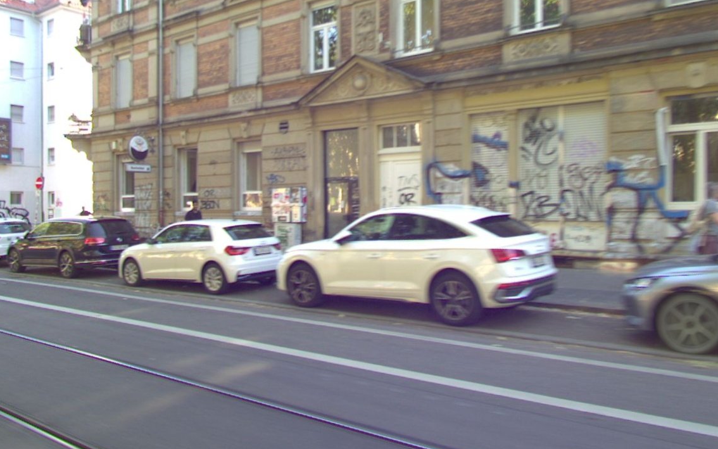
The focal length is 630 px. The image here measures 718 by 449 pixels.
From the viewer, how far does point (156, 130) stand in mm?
22619

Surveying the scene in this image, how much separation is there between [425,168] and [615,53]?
5064 mm

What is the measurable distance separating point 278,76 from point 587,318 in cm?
1276

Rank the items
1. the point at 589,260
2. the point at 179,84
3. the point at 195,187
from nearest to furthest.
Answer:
the point at 589,260
the point at 179,84
the point at 195,187

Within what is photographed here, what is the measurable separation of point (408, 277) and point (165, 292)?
6027 mm

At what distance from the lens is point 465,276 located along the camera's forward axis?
8.76 meters

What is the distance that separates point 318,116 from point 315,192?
2.17 m

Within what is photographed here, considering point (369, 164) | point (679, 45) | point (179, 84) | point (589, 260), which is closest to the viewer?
point (679, 45)

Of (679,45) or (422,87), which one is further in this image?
(422,87)

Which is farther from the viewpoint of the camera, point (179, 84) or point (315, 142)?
point (179, 84)

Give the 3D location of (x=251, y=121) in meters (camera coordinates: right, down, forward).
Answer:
(-3.46, -3.23, 20.01)

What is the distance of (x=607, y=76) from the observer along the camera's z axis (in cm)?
1388

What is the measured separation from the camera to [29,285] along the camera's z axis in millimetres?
14054

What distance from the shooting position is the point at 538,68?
14350 millimetres

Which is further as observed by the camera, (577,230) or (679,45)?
(577,230)

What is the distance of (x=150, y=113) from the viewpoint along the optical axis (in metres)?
23.0

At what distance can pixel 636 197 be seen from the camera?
1359cm

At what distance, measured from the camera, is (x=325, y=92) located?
17944 mm

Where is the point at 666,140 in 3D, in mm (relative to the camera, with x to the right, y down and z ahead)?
(6150, -1657, 13285)

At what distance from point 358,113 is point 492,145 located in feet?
13.1

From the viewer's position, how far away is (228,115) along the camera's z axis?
2038 centimetres

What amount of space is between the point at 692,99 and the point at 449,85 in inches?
204

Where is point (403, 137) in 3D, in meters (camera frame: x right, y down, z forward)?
(1.27, -2.49, 18.61)
